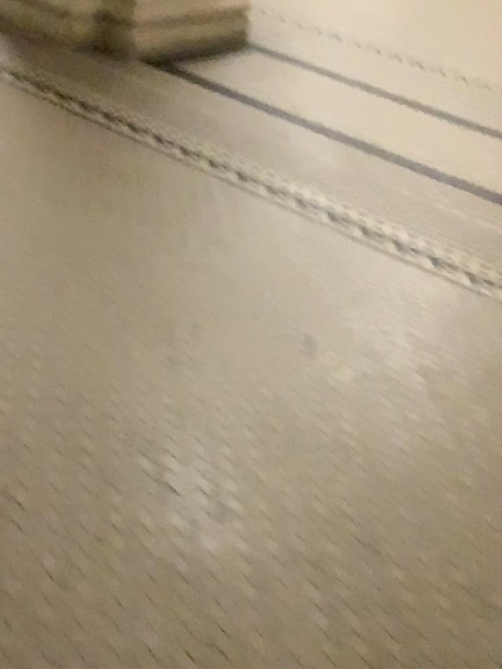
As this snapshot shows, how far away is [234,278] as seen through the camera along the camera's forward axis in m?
2.70

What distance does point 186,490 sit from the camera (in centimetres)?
190

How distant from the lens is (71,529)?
1.76 m

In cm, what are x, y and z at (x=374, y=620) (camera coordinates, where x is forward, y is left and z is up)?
(170, -21, -47)

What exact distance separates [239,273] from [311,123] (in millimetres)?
1528

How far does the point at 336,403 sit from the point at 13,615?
36.4 inches

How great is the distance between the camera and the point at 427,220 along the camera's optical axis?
3348 millimetres

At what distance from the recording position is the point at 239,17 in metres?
4.96

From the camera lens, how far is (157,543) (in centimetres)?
177

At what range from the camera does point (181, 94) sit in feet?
13.6

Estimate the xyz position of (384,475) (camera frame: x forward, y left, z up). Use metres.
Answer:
(2.05, -0.27, -0.28)

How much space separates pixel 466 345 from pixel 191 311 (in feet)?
2.31

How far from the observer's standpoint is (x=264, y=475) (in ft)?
6.50

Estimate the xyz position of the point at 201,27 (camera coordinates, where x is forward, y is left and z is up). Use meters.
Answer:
(4.72, 0.23, 1.41)

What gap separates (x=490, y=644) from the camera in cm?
170
